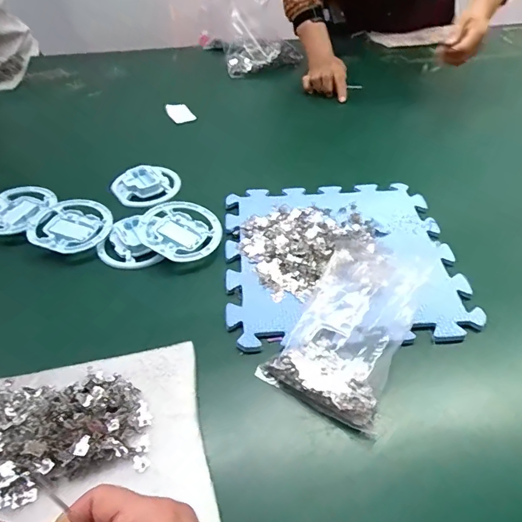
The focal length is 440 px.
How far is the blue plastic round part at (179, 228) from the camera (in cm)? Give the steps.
Edges: (137, 233), (222, 233)
Actual span ≈ 11.4 cm
Apparent span = 222 − 137 = 85 px
Depth = focal length × actual span / apparent span = 440 × 11.4 / 85 = 59.0 cm
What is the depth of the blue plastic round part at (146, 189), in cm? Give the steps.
Edges: (110, 186), (180, 186)
Actual span ≈ 11.0 cm
Apparent span = 180 − 110 = 70 px
Depth = focal length × actual span / apparent span = 440 × 11.0 / 70 = 69.1 cm
